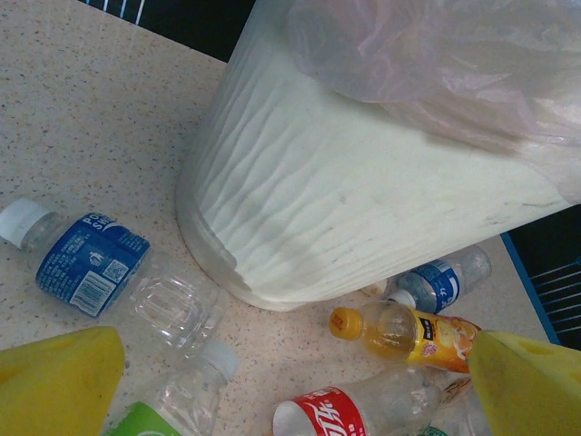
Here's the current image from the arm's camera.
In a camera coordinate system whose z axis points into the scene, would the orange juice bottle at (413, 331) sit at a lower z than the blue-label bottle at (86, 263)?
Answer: no
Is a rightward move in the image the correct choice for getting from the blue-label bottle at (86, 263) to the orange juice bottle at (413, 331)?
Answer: yes
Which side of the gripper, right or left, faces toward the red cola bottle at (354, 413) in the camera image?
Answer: right
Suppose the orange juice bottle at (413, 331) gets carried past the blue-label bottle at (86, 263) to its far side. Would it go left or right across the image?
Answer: left
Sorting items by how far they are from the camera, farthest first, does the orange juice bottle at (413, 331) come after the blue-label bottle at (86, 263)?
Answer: no
